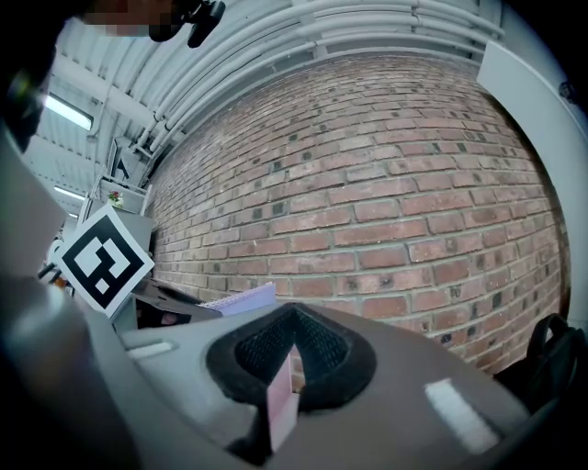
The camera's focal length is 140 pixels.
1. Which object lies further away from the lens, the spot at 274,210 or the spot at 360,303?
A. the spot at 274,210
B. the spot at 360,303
A
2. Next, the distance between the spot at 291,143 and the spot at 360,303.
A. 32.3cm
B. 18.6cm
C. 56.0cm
C
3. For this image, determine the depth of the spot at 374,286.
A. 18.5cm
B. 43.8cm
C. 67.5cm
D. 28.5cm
D
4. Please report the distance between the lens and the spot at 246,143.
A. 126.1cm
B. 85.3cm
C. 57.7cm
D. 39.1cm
C
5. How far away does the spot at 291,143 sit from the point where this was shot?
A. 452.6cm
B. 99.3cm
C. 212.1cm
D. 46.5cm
D
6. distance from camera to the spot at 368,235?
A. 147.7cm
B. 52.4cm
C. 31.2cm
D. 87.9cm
C
